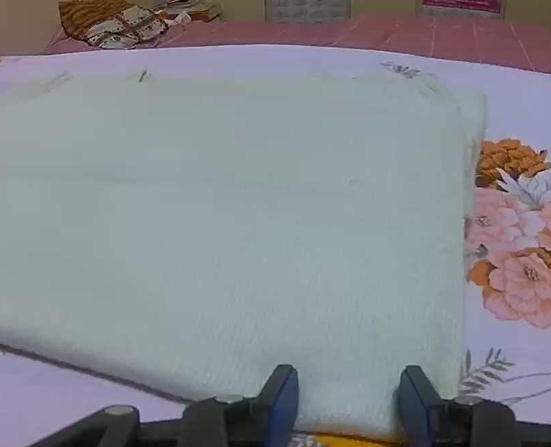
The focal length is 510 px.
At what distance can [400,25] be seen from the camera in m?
1.652

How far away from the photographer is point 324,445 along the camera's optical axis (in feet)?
0.463

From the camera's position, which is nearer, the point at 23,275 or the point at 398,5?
the point at 23,275

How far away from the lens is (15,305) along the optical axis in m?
0.198

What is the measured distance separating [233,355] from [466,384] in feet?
0.260

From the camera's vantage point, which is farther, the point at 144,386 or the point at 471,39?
the point at 471,39

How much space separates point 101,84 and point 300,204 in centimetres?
26.3

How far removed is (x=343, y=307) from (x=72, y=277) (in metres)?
0.119

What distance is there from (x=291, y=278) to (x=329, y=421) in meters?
0.066

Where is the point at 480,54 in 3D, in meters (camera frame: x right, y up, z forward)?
(0.573, 0.502, 1.325)

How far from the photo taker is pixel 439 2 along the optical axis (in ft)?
7.223

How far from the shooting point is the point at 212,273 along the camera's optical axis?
0.671 ft

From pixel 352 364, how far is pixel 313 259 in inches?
2.18

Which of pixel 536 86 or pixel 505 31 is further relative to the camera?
pixel 505 31

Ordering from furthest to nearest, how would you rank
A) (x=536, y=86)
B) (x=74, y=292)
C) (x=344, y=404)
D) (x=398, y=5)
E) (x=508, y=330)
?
(x=398, y=5), (x=536, y=86), (x=74, y=292), (x=508, y=330), (x=344, y=404)

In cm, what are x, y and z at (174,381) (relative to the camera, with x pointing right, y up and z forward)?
(-3.4, -5.1, 15.9)

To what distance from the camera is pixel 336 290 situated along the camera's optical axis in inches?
7.46

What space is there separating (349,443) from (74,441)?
88mm

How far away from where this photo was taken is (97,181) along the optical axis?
0.271 m

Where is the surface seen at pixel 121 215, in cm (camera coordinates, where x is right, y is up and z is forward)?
(-7.6, 0.5, 24.3)

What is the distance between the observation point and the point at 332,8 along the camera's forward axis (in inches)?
92.53

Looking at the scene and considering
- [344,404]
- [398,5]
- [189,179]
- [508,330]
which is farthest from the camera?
[398,5]

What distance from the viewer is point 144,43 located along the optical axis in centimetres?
179.8
